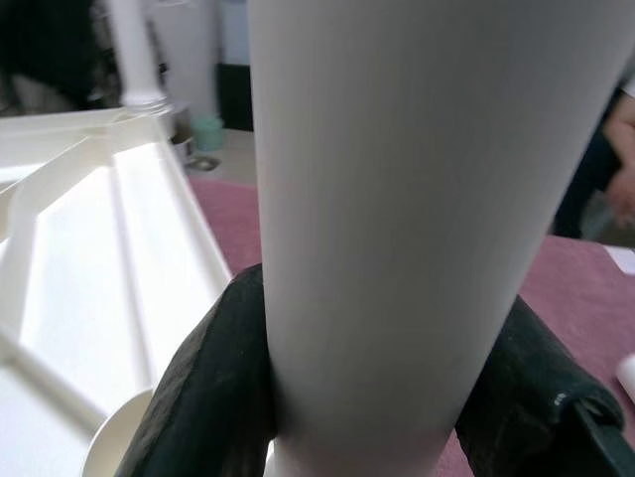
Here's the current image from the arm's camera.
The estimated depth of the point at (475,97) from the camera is 4.1 centimetres.
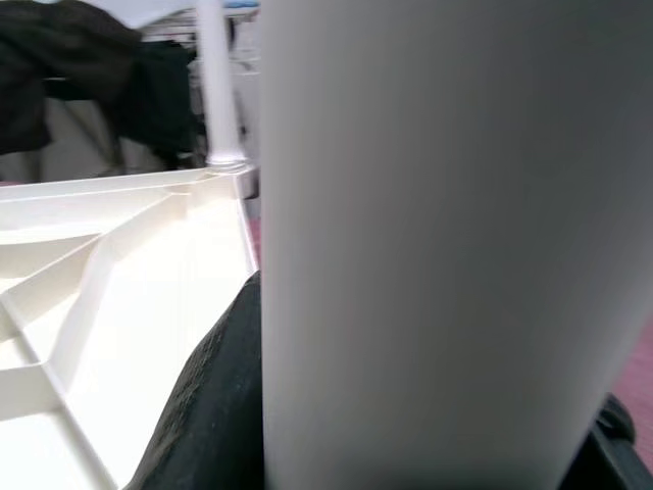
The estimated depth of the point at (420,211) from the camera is 6.0 centimetres.
